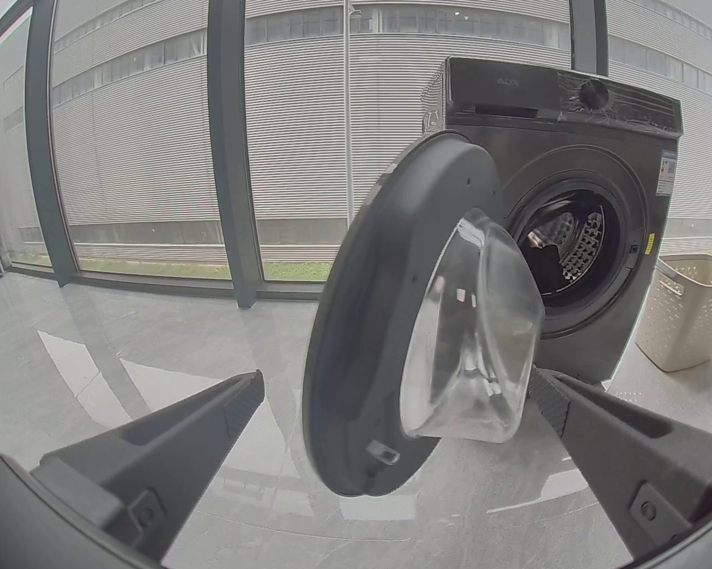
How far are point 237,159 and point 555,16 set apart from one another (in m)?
1.479

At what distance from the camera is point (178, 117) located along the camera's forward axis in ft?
3.524

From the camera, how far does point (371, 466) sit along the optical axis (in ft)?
0.772

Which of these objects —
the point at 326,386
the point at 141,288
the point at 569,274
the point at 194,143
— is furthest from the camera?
the point at 141,288

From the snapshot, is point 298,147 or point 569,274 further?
point 298,147

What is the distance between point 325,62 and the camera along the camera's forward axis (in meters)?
0.912

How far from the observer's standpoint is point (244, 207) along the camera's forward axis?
115.6 cm

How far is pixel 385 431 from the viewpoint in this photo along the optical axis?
0.241m

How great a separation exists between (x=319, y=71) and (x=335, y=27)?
190mm

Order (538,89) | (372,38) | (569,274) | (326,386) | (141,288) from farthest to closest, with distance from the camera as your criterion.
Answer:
(141,288) > (372,38) > (569,274) > (538,89) > (326,386)

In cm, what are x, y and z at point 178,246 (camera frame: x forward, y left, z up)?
(139.3, 93.6, 16.9)

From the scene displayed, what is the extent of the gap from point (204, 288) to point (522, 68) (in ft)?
5.000

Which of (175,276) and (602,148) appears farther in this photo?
(175,276)

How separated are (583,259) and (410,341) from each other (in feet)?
2.181

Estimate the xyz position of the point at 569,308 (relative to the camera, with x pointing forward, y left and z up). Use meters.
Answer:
(0.587, -0.506, -0.078)

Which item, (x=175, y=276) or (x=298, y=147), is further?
(x=175, y=276)

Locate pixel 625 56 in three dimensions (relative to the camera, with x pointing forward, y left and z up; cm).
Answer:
(62.8, -112.3, 91.0)

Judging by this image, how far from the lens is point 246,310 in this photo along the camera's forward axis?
1.278 metres

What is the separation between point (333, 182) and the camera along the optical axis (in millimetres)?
1151

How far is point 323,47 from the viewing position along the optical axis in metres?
0.882

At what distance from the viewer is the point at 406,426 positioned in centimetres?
26.7

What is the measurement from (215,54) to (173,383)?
3.819 ft

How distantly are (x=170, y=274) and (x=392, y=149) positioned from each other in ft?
4.442
